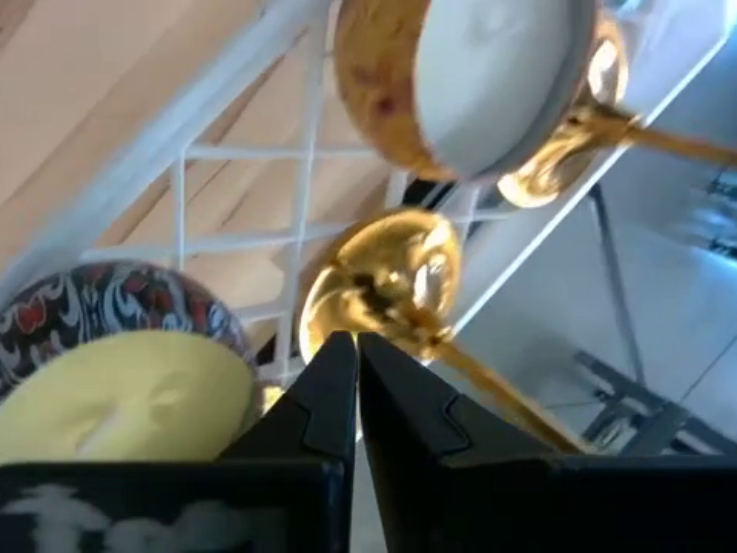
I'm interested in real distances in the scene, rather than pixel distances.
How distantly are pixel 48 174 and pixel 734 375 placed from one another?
392.8cm

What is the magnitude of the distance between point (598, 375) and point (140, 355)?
318.8cm

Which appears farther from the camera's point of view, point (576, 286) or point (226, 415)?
point (576, 286)

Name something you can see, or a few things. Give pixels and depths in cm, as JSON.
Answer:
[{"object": "low cup", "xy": [114, 377], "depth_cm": 8.3}]

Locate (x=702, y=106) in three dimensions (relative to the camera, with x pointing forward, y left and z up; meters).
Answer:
(2.318, -1.446, 0.739)

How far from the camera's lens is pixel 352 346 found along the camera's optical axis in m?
0.096

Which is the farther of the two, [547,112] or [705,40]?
[705,40]

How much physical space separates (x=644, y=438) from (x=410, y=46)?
307.6 cm

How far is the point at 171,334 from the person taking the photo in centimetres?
8.6

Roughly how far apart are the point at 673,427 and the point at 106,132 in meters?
3.029

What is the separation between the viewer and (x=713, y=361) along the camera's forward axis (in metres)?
3.147

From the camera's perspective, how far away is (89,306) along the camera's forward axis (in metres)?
0.084

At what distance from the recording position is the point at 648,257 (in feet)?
8.930

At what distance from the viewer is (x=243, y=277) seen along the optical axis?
0.355 meters

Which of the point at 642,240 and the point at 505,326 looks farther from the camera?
the point at 642,240

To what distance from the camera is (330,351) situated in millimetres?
93

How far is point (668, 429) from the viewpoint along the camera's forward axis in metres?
2.645

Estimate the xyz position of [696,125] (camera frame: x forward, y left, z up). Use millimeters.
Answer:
(2361, -1447, 672)
